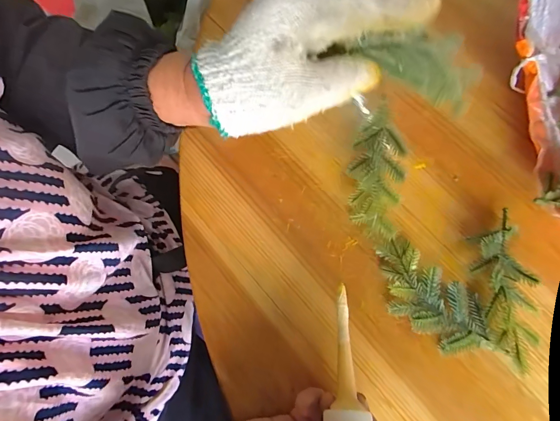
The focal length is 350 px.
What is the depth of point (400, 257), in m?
0.27
